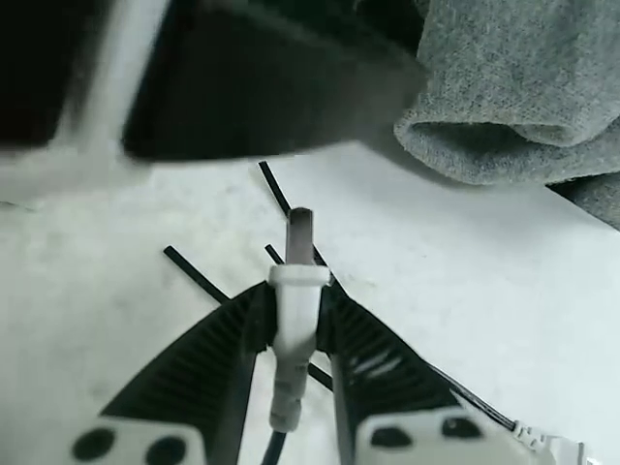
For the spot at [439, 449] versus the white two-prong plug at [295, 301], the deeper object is the white two-prong plug at [295, 301].
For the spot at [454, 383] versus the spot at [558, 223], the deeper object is the spot at [558, 223].
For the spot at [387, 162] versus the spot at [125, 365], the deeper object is the spot at [387, 162].
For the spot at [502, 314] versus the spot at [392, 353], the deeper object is the spot at [502, 314].
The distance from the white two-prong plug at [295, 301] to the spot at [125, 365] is 5 inches.
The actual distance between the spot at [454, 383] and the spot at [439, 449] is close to 8 inches.
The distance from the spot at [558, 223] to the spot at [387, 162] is 7 inches.
